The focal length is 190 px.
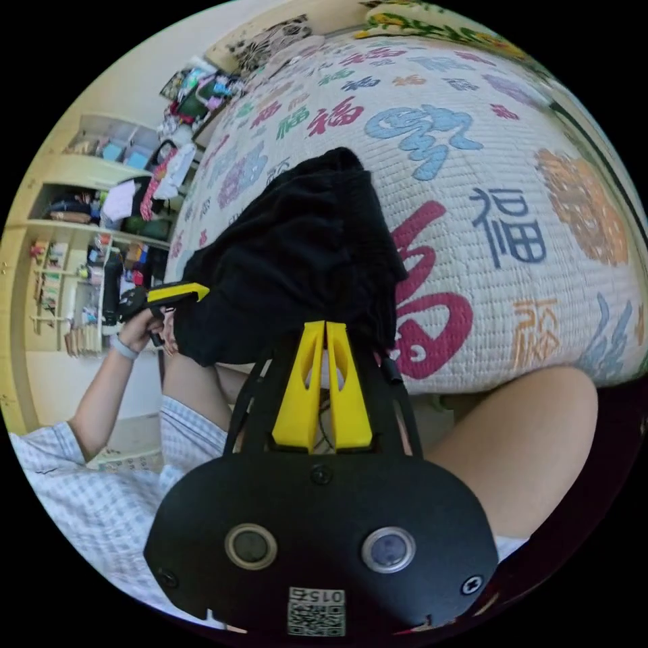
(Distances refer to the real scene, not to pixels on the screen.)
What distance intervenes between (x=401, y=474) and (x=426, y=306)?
0.580 feet

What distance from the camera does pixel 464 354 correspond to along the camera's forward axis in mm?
169

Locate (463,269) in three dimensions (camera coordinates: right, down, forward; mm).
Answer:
(140, -59, 158)

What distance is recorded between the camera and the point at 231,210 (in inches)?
15.21

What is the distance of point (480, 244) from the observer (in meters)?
0.147

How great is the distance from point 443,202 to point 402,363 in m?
0.191

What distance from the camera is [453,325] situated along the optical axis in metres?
0.169

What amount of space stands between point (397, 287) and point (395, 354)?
7.6cm

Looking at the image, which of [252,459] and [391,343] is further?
[391,343]

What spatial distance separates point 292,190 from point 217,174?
571mm

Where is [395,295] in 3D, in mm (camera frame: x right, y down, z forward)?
(78, -35, 200)

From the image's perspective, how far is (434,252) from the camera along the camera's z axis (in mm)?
174

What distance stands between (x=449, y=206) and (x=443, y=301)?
110mm

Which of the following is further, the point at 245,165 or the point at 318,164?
the point at 245,165

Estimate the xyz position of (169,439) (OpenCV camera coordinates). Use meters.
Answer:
(-0.347, 0.248, 0.292)

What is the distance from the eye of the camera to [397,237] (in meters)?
0.199

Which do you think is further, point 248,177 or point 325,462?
point 248,177

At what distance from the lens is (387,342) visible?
0.661ft

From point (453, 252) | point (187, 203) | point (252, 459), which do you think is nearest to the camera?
point (252, 459)

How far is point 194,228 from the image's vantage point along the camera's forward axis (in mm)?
521

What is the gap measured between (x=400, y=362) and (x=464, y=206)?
193mm

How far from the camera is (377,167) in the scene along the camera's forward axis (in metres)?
0.202

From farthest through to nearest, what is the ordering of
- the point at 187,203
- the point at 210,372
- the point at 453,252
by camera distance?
the point at 187,203, the point at 210,372, the point at 453,252
